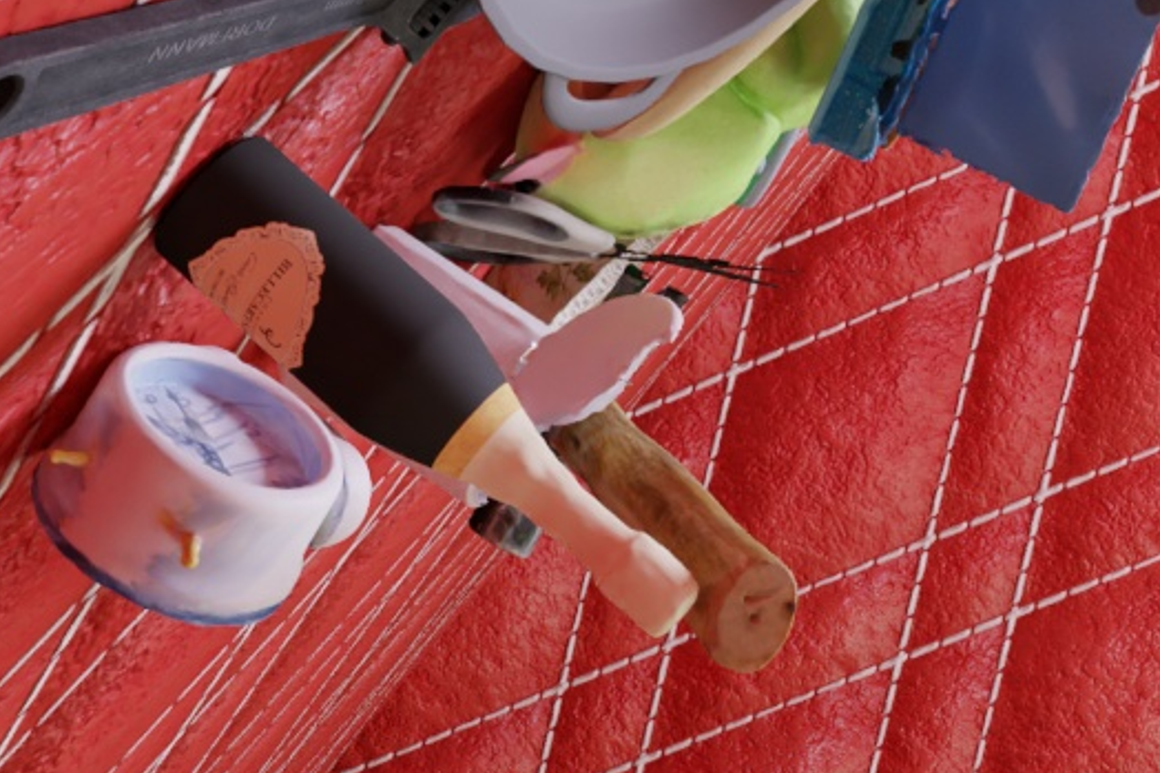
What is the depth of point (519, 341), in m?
0.72
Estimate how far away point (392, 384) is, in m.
0.56
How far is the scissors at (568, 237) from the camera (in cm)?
85.7
